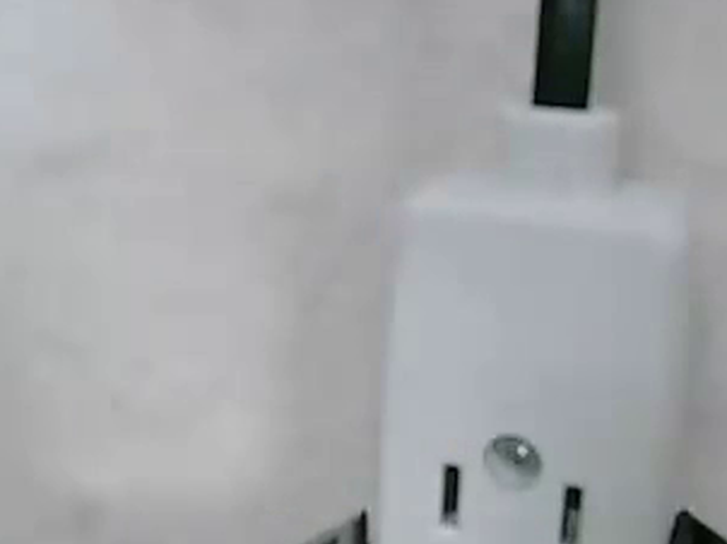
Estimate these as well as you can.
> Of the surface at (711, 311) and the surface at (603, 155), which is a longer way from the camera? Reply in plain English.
The farther one is the surface at (711, 311).
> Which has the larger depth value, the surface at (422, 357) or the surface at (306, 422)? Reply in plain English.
The surface at (306, 422) is farther.
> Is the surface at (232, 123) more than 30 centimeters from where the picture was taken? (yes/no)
No.
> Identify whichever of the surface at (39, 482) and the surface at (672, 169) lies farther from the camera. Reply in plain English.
The surface at (39, 482) is deeper.
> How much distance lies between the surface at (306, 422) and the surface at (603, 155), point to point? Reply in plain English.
Roughly 5.6 centimeters in a straight line.
